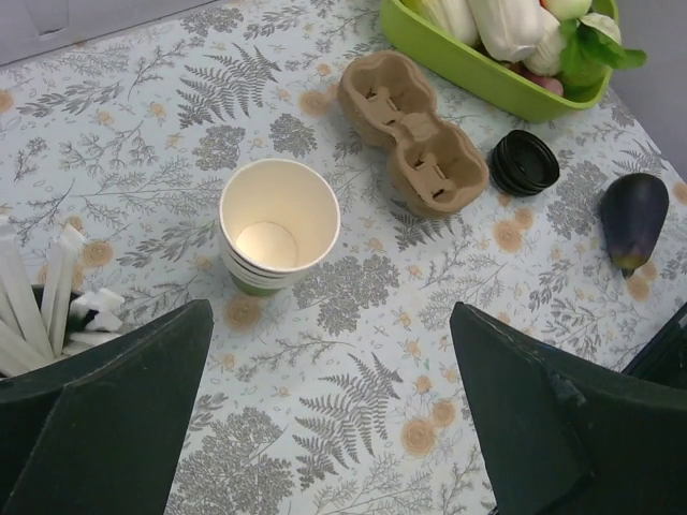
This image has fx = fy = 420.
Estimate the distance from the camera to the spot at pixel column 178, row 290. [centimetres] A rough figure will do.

~44 cm

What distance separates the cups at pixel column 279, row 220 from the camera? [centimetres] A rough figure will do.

~40 cm

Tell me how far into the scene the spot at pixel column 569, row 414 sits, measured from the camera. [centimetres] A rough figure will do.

~7 cm

